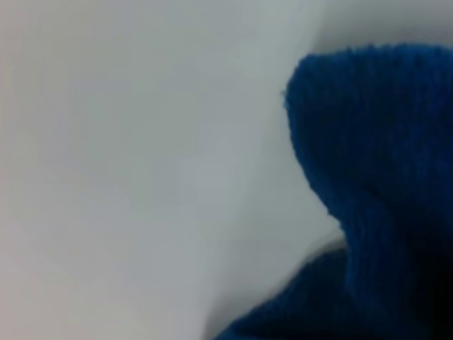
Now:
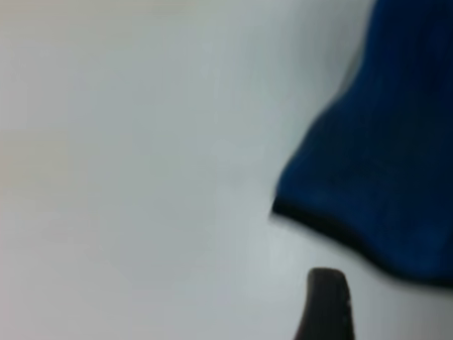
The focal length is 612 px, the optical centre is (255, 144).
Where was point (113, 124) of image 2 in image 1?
out of view
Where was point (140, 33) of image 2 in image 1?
out of view
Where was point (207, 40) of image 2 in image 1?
out of view
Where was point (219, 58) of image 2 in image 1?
out of view
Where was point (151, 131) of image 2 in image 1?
out of view
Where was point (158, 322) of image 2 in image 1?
out of view
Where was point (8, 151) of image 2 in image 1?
out of view
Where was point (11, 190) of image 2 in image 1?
out of view
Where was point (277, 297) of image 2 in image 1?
out of view
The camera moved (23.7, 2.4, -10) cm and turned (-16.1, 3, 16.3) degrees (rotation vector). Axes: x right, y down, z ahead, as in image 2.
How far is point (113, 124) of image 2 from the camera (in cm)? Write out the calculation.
Match in image 1: out of view, so can't triangulate
Depth by eye ≈ 22.9 cm
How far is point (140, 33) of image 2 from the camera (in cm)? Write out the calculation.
Match in image 1: out of view, so can't triangulate
Depth by eye ≈ 21.3 cm
